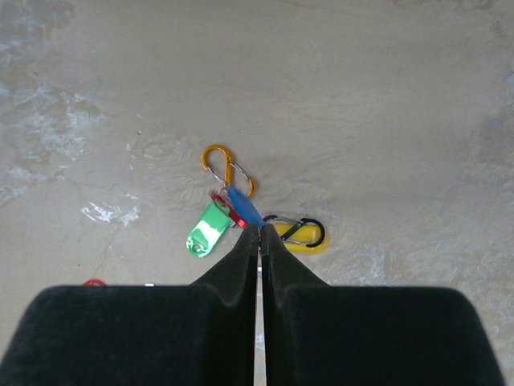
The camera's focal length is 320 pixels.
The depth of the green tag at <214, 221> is 9.7 in.
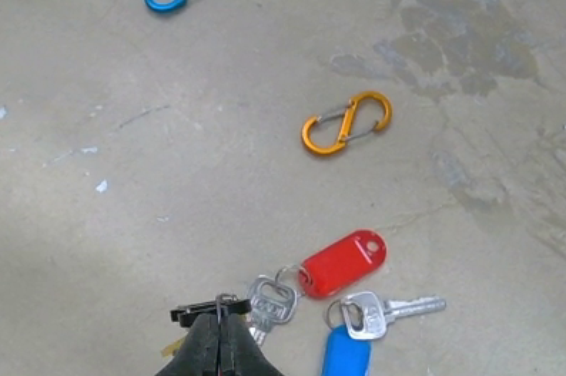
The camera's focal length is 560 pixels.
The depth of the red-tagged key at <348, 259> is 11.2 in.
